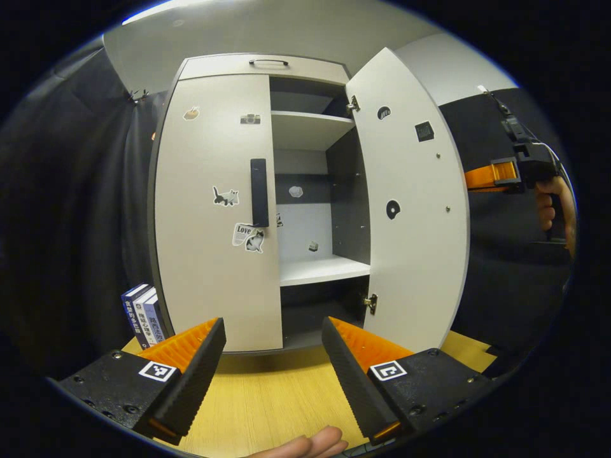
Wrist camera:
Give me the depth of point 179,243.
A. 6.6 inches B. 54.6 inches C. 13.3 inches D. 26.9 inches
C. 13.3 inches
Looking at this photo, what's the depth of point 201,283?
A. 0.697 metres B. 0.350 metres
B. 0.350 metres
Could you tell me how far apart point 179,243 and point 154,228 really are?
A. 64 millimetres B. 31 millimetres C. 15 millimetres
A. 64 millimetres
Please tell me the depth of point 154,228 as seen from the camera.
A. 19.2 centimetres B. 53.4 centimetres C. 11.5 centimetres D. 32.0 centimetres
D. 32.0 centimetres
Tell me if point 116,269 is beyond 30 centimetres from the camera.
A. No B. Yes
B. Yes
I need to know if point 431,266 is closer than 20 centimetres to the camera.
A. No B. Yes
A. No
